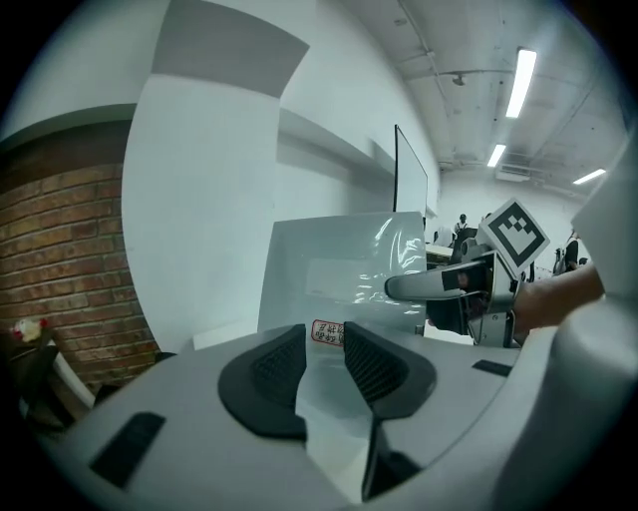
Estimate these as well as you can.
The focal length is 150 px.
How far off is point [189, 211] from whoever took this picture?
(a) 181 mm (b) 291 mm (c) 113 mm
b
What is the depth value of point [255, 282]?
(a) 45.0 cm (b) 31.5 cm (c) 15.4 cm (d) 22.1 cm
a
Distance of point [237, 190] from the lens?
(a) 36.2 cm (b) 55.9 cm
a
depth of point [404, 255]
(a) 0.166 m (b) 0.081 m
a
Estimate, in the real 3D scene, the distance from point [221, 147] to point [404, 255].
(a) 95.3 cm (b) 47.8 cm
b
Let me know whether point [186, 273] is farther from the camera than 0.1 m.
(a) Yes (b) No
a
